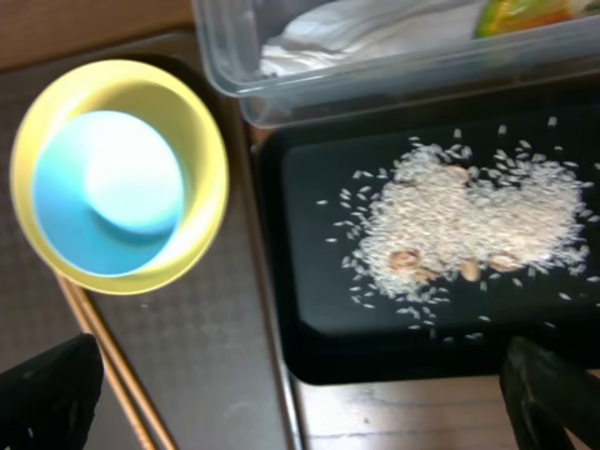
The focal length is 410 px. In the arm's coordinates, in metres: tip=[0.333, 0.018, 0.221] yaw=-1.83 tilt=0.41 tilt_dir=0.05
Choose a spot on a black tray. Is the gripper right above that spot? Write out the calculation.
Black tray: pixel (351, 344)
Where the gripper would land: (336, 257)
Offset right in the picture ≈ 0.012 m
Offset up in the picture ≈ -0.070 m
Picture right, in the arm's axes = (cos(yaw), sin(yaw)) = (cos(-1.83), sin(-1.83)) = (-0.256, -0.967)
Picture up, in the arm's axes = (-sin(yaw), cos(yaw)) = (0.967, -0.256)
Move = offset right × picture right + offset up × picture up = 0.012 × (-0.256, -0.967) + (-0.070) × (0.967, -0.256) = (-0.071, 0.006) m
Target = tip + move = (0.333, 0.018) + (-0.071, 0.006) = (0.262, 0.024) m
Length of the move = √((-0.071)² + 0.006²) = 0.071 m
Lined up (within 0.02 m)? 0.071 ≥ 0.02, so no
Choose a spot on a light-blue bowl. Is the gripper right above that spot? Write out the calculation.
Light-blue bowl: pixel (109, 193)
Where the gripper would land: (336, 257)
Offset right in the picture ≈ -0.191 m
Offset up in the picture ≈ 0.051 m
Picture right, in the arm's axes = (cos(yaw), sin(yaw)) = (cos(-1.83), sin(-1.83)) = (-0.256, -0.967)
Picture up, in the arm's axes = (-sin(yaw), cos(yaw)) = (0.967, -0.256)
Move = offset right × picture right + offset up × picture up = -0.191 × (-0.256, -0.967) + 0.051 × (0.967, -0.256) = (0.098, 0.172) m
Target = tip + move = (0.333, 0.018) + (0.098, 0.172) = (0.431, 0.190) m
Length of the move = √(0.098² + 0.172²) = 0.198 m
Lined up (within 0.02 m)? 0.198 ≥ 0.02, so no
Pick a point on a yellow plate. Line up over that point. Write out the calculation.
Yellow plate: pixel (115, 85)
Where the gripper would land: (336, 257)
Offset right in the picture ≈ -0.179 m
Offset up in the picture ≈ 0.138 m
Picture right, in the arm's axes = (cos(yaw), sin(yaw)) = (cos(-1.83), sin(-1.83)) = (-0.256, -0.967)
Picture up, in the arm's axes = (-sin(yaw), cos(yaw)) = (0.967, -0.256)
Move = offset right × picture right + offset up × picture up = -0.179 × (-0.256, -0.967) + 0.138 × (0.967, -0.256) = (0.179, 0.138) m
Target = tip + move = (0.333, 0.018) + (0.179, 0.138) = (0.512, 0.156) m
Length of the move = √(0.179² + 0.138²) = 0.226 m
Lined up to begin with (within 0.02 m)? 0.226 ≥ 0.02, so no
